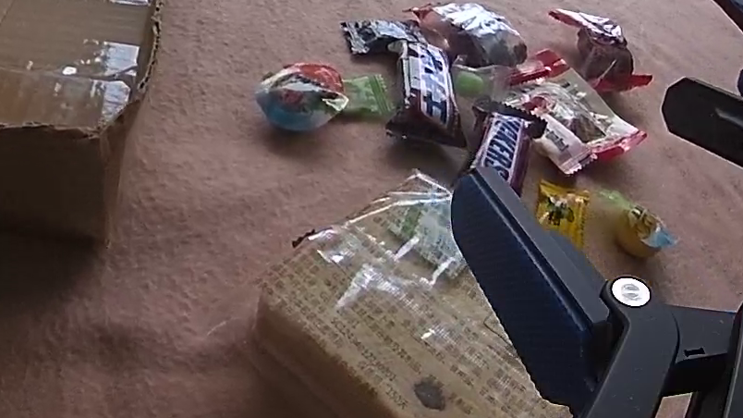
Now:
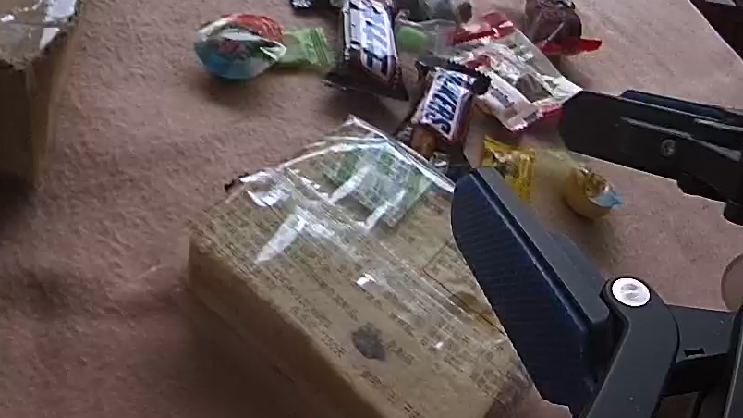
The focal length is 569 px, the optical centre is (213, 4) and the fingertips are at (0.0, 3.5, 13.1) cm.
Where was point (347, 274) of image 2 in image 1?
[411, 328]
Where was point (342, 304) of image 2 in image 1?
[405, 358]
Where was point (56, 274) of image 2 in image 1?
[126, 328]
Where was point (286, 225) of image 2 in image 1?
[354, 282]
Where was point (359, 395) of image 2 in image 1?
out of view
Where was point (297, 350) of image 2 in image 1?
[361, 401]
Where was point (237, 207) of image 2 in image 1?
[306, 265]
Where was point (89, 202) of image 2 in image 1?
[156, 257]
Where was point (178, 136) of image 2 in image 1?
[244, 190]
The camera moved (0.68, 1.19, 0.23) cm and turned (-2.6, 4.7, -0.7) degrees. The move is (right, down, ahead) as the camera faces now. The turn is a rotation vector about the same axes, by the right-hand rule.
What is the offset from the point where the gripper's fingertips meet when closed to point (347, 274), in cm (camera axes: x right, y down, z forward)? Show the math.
Match in image 1: (411, 328)
Lens distortion: too large to triangulate
Estimated depth ≈ 14.2 cm
Right of the camera ≈ 3.7 cm
Down from the camera ≈ 7.5 cm
From the fingertips = (right, down, depth) − fingertips = (3.7, 7.5, 14.2) − (0.0, 3.5, 13.1) = (3.7, 4.0, 1.1) cm
Between the fingers? no
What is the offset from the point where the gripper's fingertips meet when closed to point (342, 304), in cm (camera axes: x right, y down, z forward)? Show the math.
Match in image 1: (405, 358)
Lens distortion: too large to triangulate
Estimated depth ≈ 13.4 cm
Right of the camera ≈ 3.4 cm
Down from the camera ≈ 8.0 cm
From the fingertips = (right, down, depth) − fingertips = (3.4, 8.0, 13.4) − (0.0, 3.5, 13.1) = (3.4, 4.5, 0.3) cm
Between the fingers? no
